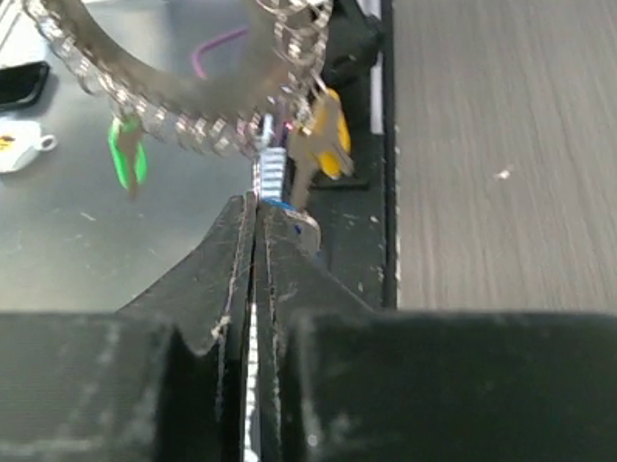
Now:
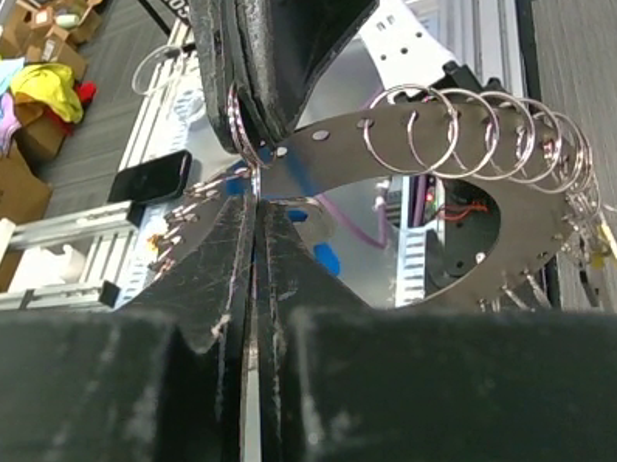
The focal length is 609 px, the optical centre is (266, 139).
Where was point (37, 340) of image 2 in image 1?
on the gripper
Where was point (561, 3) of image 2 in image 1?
out of view
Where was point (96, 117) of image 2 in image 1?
out of view
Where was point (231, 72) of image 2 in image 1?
moved
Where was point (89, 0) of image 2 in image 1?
out of view
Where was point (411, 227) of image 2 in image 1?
[272, 146]
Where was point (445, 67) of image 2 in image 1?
out of view
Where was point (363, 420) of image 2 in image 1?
on the gripper
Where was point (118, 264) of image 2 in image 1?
out of view
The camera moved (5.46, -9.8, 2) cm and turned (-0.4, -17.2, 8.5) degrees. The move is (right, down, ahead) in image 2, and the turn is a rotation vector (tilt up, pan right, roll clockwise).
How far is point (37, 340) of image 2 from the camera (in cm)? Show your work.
Same point in image 1: it moves with the camera, so can't triangulate
Estimated depth ≈ 3.4 cm
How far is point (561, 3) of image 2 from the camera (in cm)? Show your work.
Same point in image 1: out of view, so can't triangulate
Estimated depth ≈ 66.2 cm
